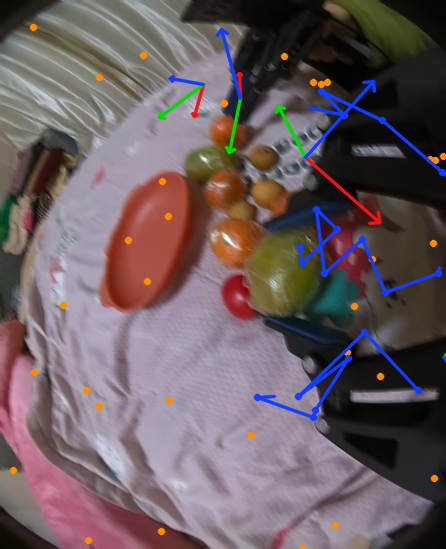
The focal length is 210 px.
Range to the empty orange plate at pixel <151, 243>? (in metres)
0.220
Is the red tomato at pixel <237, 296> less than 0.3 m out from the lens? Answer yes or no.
Yes.
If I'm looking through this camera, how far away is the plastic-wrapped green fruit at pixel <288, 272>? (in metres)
0.094
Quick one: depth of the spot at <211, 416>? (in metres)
0.131
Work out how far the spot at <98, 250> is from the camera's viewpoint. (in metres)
0.285
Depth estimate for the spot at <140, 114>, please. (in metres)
0.368
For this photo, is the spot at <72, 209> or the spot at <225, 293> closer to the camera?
spot at <225, 293>
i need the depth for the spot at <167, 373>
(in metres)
0.168
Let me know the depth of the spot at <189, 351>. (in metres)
0.161
